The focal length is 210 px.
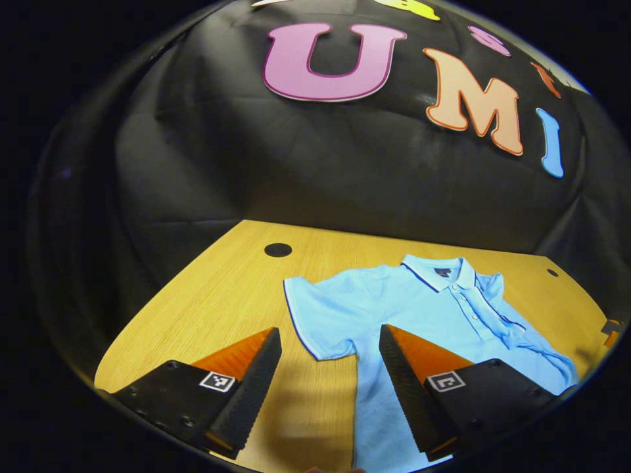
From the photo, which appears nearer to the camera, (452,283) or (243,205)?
(452,283)

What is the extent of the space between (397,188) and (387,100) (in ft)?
0.76

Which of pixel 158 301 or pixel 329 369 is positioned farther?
pixel 158 301

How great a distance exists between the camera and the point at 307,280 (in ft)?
0.98

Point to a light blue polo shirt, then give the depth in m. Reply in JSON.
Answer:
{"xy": [419, 309], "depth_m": 0.257}

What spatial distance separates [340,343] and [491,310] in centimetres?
24.2

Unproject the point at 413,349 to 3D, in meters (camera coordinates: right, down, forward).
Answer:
(0.057, 0.077, 0.099)

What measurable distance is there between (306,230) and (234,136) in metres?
0.30

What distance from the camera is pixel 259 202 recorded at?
1.577 feet

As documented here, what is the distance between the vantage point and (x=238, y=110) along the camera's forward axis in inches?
14.33

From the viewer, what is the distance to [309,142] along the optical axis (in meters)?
0.40

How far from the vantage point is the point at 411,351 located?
9.6 centimetres

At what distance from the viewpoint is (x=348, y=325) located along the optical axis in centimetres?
22.4

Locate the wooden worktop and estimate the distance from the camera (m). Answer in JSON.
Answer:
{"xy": [222, 296], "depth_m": 0.253}

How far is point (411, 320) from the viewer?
23.5 cm

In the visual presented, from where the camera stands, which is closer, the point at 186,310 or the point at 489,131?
the point at 186,310

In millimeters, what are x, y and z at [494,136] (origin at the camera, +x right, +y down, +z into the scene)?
(440, -295, 322)

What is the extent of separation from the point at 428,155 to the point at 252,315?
18.85 inches

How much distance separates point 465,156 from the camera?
0.37 metres
